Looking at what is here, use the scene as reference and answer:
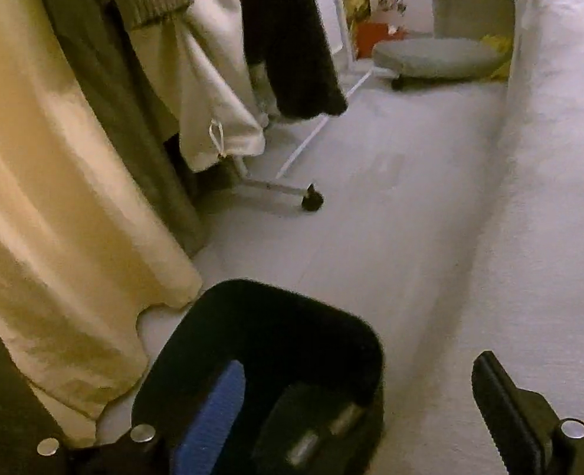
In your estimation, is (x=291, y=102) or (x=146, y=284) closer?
(x=291, y=102)

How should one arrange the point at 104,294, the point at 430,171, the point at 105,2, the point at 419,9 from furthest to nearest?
1. the point at 419,9
2. the point at 430,171
3. the point at 104,294
4. the point at 105,2

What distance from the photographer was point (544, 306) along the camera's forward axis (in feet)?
0.45

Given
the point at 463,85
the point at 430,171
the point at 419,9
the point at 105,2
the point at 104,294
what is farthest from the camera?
the point at 419,9

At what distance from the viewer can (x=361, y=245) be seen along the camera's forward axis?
0.74m

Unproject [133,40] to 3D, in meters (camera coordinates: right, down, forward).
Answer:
(-0.269, -0.313, 0.480)

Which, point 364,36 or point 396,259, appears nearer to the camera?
point 396,259

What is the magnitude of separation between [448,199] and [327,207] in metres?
0.28

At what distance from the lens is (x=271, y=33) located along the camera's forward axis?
505 mm

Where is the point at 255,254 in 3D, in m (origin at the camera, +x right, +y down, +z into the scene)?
(-0.081, 0.038, 0.808)

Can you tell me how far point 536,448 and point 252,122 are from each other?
557mm

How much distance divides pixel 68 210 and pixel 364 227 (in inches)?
23.53

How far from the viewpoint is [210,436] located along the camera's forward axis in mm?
80

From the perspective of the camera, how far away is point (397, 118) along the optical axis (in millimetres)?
1038

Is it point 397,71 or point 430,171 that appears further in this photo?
point 397,71

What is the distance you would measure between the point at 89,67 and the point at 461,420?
0.67 meters

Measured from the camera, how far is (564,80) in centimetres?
27.9

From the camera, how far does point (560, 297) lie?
0.444 ft

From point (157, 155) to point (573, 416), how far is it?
0.72 meters

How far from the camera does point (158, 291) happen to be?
75.0cm

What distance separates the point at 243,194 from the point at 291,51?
49.2cm

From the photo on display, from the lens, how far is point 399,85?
3.833 ft

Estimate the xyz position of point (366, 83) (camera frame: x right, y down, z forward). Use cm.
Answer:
(25.8, -57.9, 124.3)
